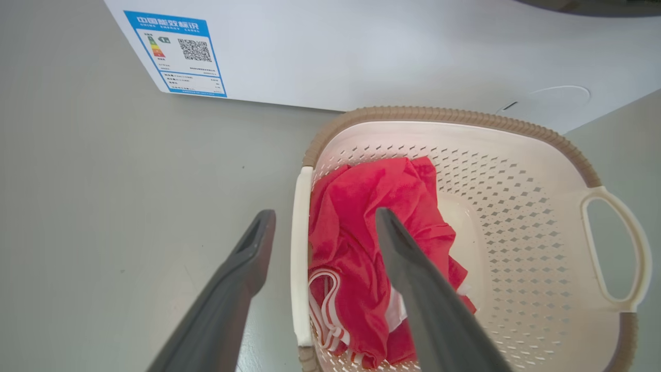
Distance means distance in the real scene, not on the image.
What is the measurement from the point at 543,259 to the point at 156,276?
17.85 inches

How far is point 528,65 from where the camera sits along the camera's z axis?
0.917 ft

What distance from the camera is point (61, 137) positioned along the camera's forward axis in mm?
336

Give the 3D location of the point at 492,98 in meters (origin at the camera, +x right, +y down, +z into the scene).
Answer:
(0.224, -0.134, 0.339)

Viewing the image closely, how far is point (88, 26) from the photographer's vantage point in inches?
15.46

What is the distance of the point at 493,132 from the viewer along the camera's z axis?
0.26 meters

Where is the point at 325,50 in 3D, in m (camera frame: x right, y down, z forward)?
(-0.004, -0.163, 0.281)

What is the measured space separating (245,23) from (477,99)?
1.004 ft

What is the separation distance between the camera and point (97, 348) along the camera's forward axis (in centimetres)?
26.8

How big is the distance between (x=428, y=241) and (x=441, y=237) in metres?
0.02

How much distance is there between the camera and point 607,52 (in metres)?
0.25

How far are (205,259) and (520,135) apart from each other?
38.8cm

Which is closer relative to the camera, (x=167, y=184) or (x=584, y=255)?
(x=584, y=255)

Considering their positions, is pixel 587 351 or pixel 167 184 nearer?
pixel 587 351

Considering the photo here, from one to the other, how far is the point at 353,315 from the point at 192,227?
0.771ft

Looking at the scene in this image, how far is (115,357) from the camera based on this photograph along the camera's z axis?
0.27 m

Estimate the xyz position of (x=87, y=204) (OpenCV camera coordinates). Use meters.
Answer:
(-0.311, 0.010, 0.315)

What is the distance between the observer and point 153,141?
35.6 centimetres

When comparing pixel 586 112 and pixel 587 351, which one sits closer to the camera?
pixel 587 351

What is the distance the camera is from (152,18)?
25.7cm

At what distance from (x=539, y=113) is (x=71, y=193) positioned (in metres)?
0.66
